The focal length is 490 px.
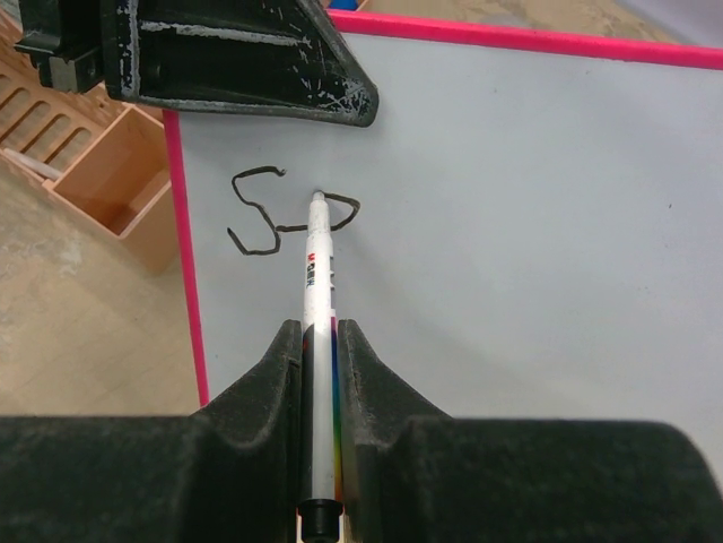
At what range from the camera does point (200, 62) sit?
0.16 metres

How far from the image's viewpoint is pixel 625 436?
35mm

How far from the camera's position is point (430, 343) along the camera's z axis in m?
0.26

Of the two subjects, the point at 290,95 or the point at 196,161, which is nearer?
the point at 290,95

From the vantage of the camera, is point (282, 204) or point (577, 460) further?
point (282, 204)

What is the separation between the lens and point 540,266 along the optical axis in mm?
233

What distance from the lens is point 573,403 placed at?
29.5cm

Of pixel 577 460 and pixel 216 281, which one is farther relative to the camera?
pixel 216 281

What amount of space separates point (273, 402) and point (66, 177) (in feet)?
1.03

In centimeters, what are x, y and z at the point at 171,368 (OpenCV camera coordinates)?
(-15.0, 7.6, 37.4)

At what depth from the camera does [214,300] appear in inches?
9.55

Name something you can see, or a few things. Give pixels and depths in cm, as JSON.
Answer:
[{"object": "whiteboard", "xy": [539, 226], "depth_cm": 21.9}, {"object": "marker", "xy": [318, 266], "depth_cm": 15.1}]

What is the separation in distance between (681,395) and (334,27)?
278 millimetres

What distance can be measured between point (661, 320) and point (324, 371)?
0.22 m

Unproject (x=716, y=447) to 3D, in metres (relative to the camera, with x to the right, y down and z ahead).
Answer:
(0.226, 0.112, 0.325)

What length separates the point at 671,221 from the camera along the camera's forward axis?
219 millimetres

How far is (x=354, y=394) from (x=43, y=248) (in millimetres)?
400

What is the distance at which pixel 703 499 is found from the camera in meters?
0.03
